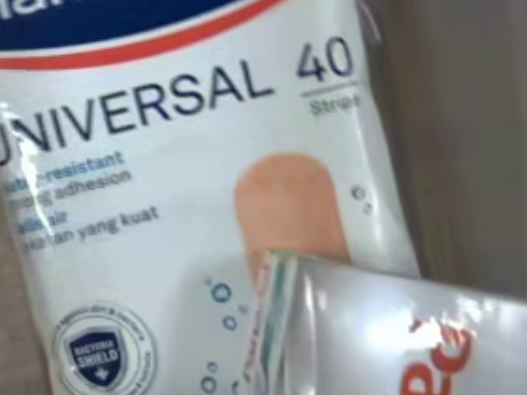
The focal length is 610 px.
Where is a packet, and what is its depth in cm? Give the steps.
Position in the image: (164, 63)
Edge pixels: (12, 218), (376, 108)
Size in the image = √((376 - 12)² + (218 - 108)²) = 380 px
Actual size ≈ 7.3 cm
Distance from the camera = focal length · actual size / size in the image = 610 · 7.3 / 380 = 11.7 cm
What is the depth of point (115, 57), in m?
0.115
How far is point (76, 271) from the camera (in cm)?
11.7
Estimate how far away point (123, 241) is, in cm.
11.6
